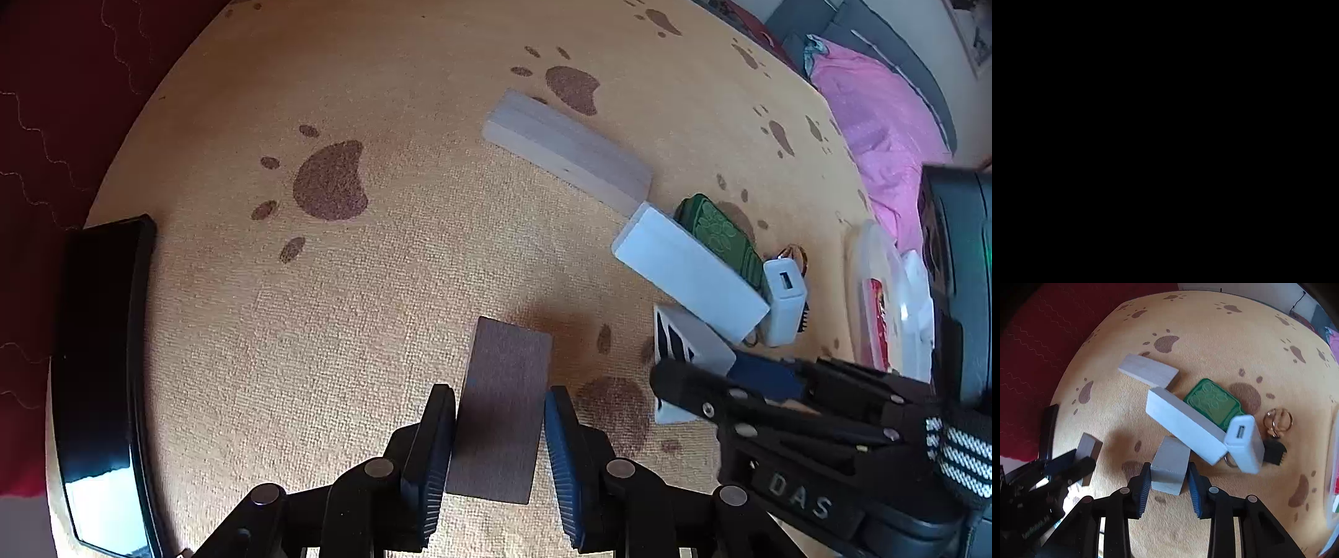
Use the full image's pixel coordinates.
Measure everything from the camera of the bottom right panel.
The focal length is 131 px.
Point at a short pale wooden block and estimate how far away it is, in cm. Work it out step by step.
Location: (1170, 464)
Edge pixels: (1152, 460), (1186, 470)
Size in the image = sqrt((1186 - 1152)^2 + (470 - 460)^2) = 35 px
Actual size ≈ 3.0 cm
Depth = focal length * actual size / size in the image = 131 * 3.0 / 35 = 11.2 cm
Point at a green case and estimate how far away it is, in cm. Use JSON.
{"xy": [1213, 403], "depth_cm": 11.6}
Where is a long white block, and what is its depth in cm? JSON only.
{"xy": [1184, 426], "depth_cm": 11.3}
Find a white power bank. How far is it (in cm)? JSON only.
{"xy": [1245, 441], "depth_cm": 7.6}
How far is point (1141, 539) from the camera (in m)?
0.121
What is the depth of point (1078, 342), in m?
0.233
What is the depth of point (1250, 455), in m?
0.079
